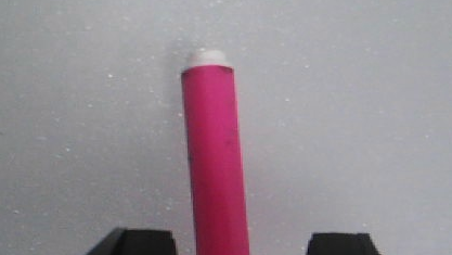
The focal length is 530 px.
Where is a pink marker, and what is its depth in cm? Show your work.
Location: (218, 236)
Edges: (196, 231), (247, 226)
Size in the image = √((247 - 196)² + (231 - 226)²) = 51 px
Real size ≈ 1.5 cm
Depth = focal length × real size / size in the image = 530 × 1.5 / 51 = 15.6 cm
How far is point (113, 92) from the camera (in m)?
0.164
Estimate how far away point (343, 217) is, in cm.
16.3
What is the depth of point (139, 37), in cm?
16.6
